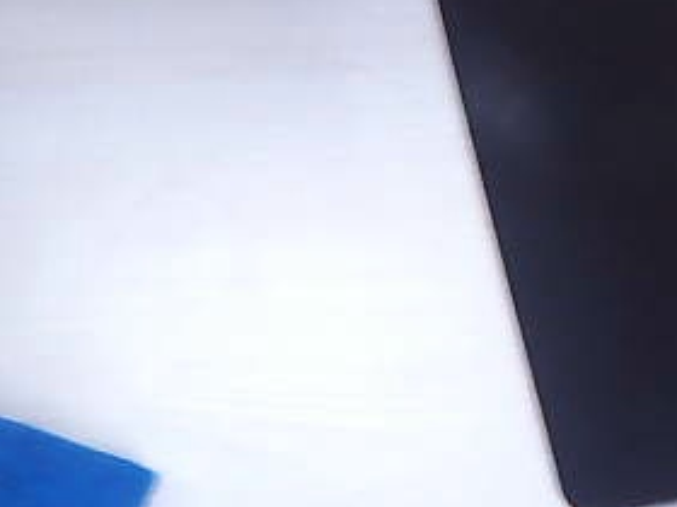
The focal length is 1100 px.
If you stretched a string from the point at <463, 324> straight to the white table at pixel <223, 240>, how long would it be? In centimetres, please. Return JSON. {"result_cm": 10.9}
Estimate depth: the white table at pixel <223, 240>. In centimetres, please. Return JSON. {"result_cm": 45.9}
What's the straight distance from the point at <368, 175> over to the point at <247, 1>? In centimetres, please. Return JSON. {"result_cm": 9.7}
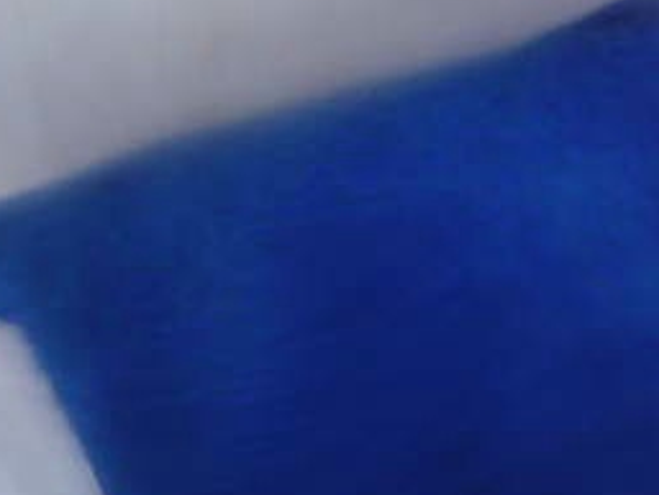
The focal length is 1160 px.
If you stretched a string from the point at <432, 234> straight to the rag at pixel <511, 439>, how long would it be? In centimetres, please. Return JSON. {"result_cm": 3.2}
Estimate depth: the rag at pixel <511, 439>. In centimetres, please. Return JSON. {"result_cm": 16.7}
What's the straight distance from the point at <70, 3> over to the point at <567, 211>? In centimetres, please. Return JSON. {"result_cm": 9.8}
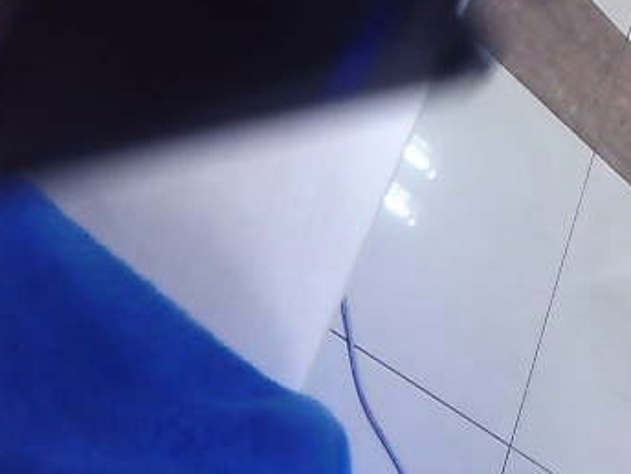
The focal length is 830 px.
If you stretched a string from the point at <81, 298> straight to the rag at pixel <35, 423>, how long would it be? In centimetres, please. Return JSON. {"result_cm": 3.1}
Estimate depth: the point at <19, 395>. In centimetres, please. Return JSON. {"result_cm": 19.7}
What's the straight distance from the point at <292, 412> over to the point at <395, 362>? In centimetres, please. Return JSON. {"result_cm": 105.8}
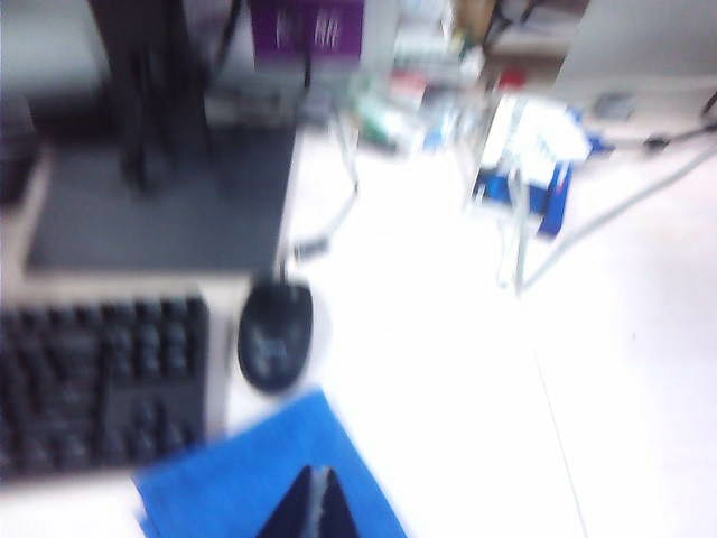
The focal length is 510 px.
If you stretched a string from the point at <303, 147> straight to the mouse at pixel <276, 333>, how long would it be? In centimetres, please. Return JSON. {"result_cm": 25.3}
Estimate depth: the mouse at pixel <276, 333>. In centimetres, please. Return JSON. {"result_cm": 40.5}
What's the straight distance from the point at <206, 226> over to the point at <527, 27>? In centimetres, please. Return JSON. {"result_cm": 42.9}
